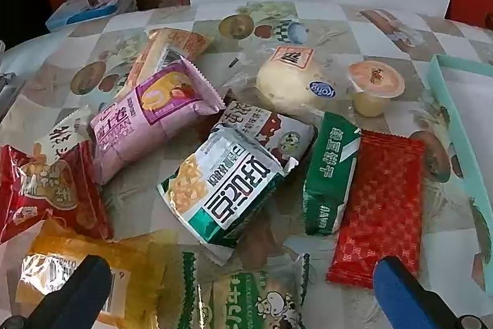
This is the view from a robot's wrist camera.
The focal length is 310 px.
- nearer to lens (the white-and-green bag @ [224, 191] / the green cow-print biscuit pack @ [250, 315]): green cow-print biscuit pack
- the pink packet @ [152, 119] camera distance (inches): 7.8
- depth at the wide teal-rimmed white tray @ [471, 186] (inches): 7.2
- distance the green packet @ [330, 181] to the yellow packet @ [143, 281] (inches): 4.4
- camera-nearest of the long red packet @ [380, 208] and the round bun @ [292, 83]: long red packet
- the green packet @ [330, 181] tip-to-tip length (inches): 3.0
- the green packet @ [330, 181] breadth (inches): 1.0
